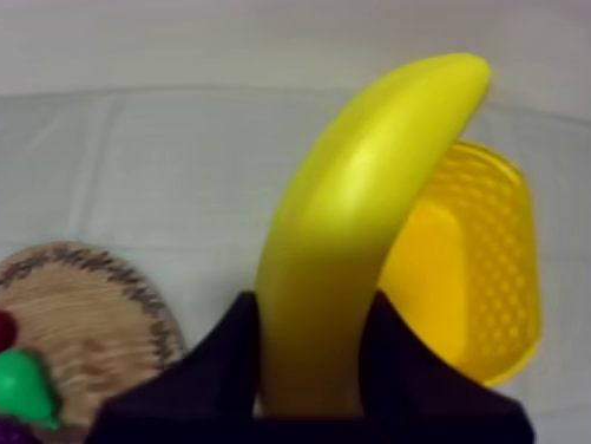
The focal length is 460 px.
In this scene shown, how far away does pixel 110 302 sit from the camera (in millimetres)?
435

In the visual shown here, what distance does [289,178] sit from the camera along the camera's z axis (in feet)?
1.610

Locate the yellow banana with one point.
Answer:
(361, 224)

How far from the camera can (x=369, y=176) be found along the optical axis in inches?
3.95

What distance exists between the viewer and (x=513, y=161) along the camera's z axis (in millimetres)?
502

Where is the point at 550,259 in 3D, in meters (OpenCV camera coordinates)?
(0.286, 0.042, 0.459)

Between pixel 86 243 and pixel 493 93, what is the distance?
1.646ft

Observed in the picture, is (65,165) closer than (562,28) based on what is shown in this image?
No

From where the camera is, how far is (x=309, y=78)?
1.700 feet

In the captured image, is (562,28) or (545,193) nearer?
(562,28)

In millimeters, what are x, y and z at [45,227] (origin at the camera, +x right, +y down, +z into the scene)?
(-287, 6, 469)

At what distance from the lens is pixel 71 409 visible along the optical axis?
400 mm

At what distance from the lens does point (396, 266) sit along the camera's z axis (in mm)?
454

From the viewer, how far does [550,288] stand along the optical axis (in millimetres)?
446

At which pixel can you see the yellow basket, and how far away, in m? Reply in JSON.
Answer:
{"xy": [474, 260], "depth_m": 0.440}

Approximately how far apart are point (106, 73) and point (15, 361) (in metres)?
0.348

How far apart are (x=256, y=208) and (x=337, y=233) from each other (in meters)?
0.380

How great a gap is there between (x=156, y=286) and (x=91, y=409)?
0.146m

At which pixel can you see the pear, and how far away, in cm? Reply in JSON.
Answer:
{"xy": [18, 387], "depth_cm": 36.5}

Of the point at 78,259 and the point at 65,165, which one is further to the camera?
the point at 65,165
